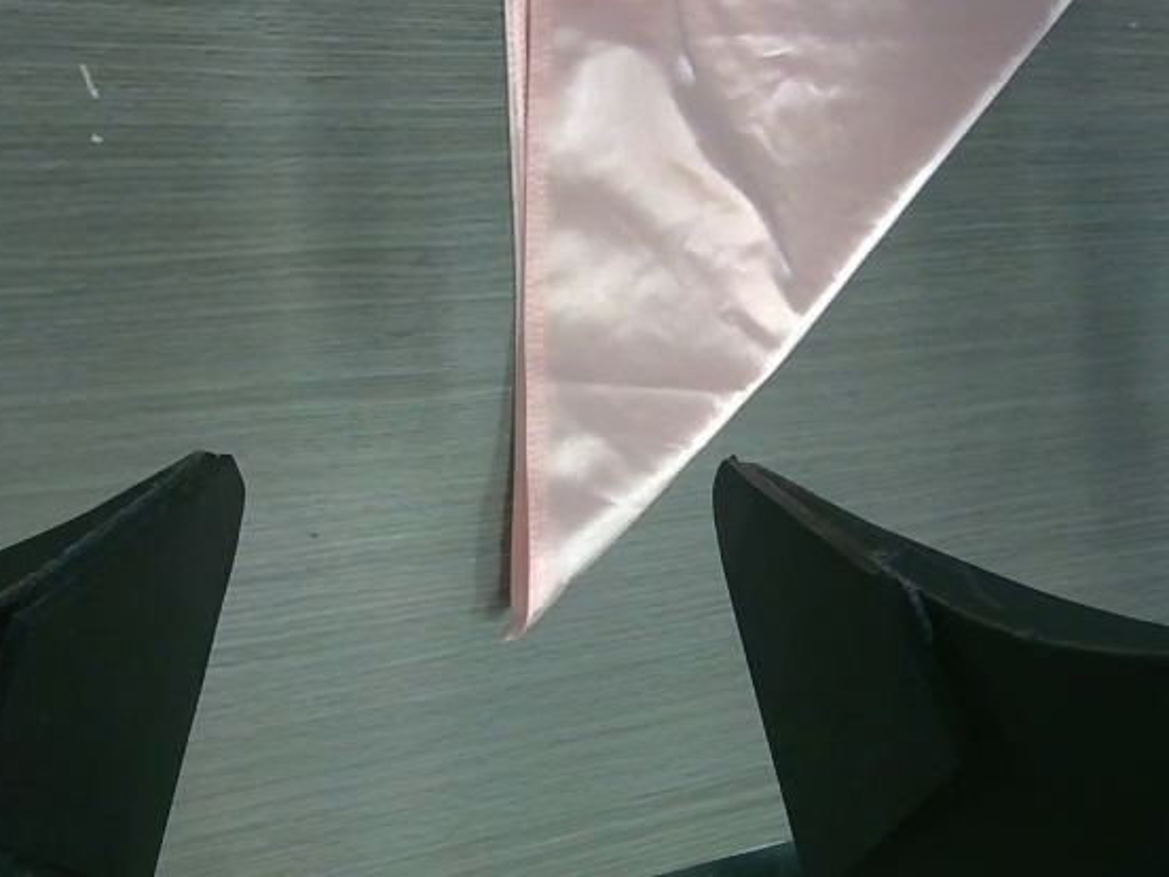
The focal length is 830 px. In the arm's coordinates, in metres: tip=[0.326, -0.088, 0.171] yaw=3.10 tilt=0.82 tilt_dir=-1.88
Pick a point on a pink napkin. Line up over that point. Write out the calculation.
Pink napkin: pixel (753, 51)
Where the gripper would land: (363, 386)
Gap right in the picture ≈ 0.154 m
Gap up in the picture ≈ 0.128 m
Picture right, in the arm's axes = (cos(yaw), sin(yaw)) = (cos(3.10), sin(3.10)) = (-0.999, 0.042)
Picture up, in the arm's axes = (-sin(yaw), cos(yaw)) = (-0.042, -0.999)
Move = gap right × picture right + gap up × picture up = 0.154 × (-0.999, 0.042) + 0.128 × (-0.042, -0.999) = (-0.159, -0.121) m
New position = tip + move = (0.326, -0.088) + (-0.159, -0.121) = (0.167, -0.209) m
Length of the move = √((-0.159)² + (-0.121)²) = 0.200 m
Already lined up (within 0.02 m)? 0.200 ≥ 0.02, so no
